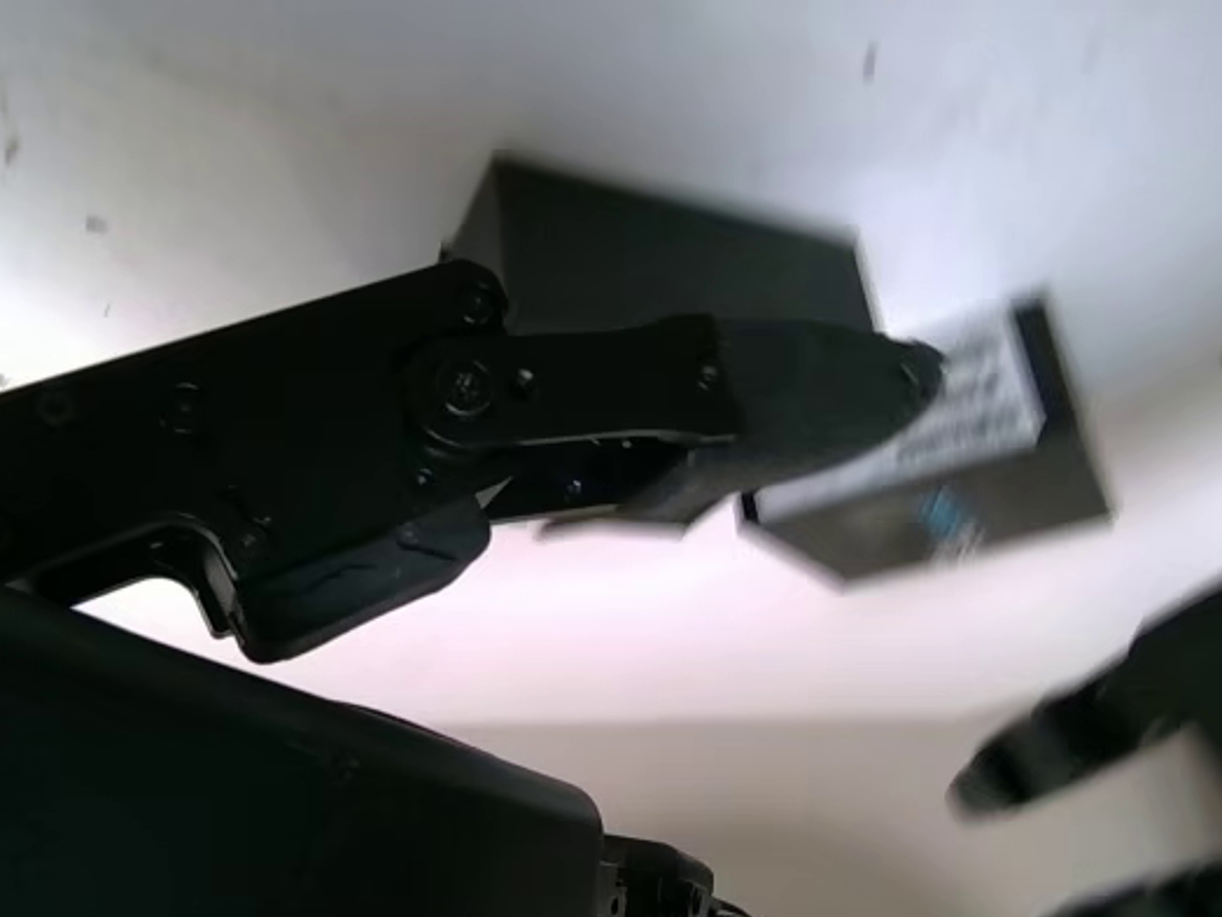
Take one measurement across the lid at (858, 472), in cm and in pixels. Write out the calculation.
Real span ≈ 9.1 cm
Edge pixels: (737, 511), (1079, 403)
Apparent span = √((1079 - 737)² + (511 - 403)²) = 359 px
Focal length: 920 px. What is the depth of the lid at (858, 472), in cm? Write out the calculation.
Distance from the camera = focal length × real span / apparent span = 920 × 9.1 / 359 = 23.3 cm
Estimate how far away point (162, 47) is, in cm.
15.0
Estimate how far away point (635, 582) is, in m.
0.436
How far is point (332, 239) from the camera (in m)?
0.196
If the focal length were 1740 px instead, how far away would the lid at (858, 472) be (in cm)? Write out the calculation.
Distance from the camera = focal length × real span / apparent span = 1740 × 9.1 / 359 = 44.1 cm
